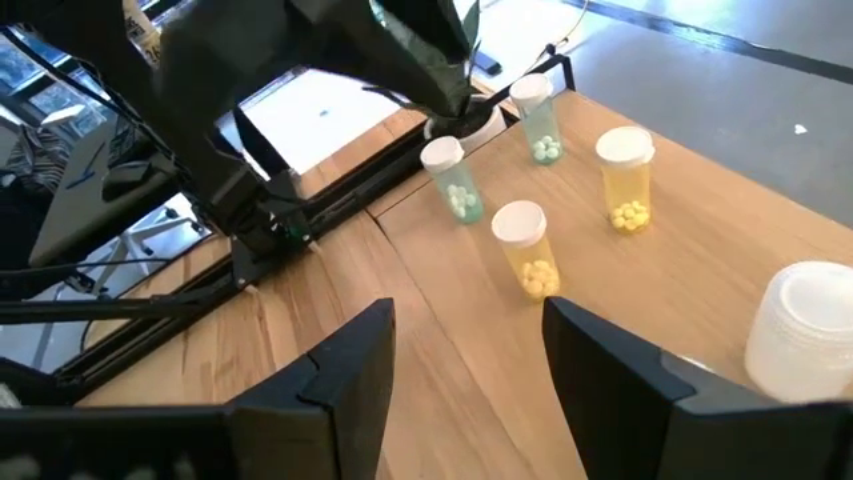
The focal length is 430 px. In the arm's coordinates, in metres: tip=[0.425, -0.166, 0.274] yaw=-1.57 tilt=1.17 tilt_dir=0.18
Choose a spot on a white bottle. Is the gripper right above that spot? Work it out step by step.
White bottle: pixel (807, 332)
Going straight down, the gripper lands at: (570, 467)
Error right in the image ≈ 0.093 m
Error up in the image ≈ 0.016 m
Image right, in the arm's axes = (cos(yaw), sin(yaw)) = (cos(-1.57), sin(-1.57)) = (0.001, -1.000)
Image up, in the arm's axes = (-sin(yaw), cos(yaw)) = (1.000, 0.001)
Move = error right * image right + error up * image up = 0.093 * (0.001, -1.000) + 0.016 * (1.000, 0.001) = (0.016, -0.093) m
Target = tip + move = (0.425, -0.166) + (0.016, -0.093) = (0.441, -0.259) m
Length of the move = sqrt(0.016^2 + (-0.093)^2) = 0.094 m
Lined up (within 0.02 m)? 0.094 >= 0.02, so no
